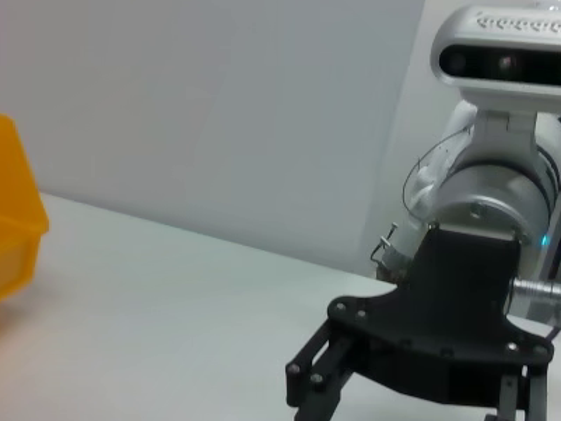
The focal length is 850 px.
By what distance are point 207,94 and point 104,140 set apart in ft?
0.37

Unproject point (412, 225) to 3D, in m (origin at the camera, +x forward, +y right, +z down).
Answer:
(2.050, 0.311, 0.037)

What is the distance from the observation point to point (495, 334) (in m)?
0.34

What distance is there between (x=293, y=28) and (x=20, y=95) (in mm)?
275

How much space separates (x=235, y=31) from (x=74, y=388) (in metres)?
0.44

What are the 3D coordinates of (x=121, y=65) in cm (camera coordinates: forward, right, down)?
(81.2, -15.3, -14.0)

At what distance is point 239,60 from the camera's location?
801mm

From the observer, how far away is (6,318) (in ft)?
1.71

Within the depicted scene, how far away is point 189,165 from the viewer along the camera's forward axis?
0.82 metres

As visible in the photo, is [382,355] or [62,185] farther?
[62,185]

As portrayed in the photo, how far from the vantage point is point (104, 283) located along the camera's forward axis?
2.049ft

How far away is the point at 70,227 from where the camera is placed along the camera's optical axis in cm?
74.5

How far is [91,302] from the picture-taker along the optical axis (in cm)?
58.1

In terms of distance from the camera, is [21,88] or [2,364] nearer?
[2,364]

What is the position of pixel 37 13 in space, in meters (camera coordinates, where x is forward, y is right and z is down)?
(0.810, -0.233, -0.189)

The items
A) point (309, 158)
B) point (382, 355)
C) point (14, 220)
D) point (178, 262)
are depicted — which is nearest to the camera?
point (382, 355)

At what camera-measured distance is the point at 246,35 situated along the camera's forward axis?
2.612ft

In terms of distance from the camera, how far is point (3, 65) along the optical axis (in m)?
0.82

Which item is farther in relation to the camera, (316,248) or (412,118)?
(412,118)

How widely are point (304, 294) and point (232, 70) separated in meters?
0.23

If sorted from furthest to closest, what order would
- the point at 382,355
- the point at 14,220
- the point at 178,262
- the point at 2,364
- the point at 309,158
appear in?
the point at 309,158
the point at 178,262
the point at 14,220
the point at 2,364
the point at 382,355

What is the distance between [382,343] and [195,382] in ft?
0.61

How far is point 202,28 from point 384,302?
19.55 inches
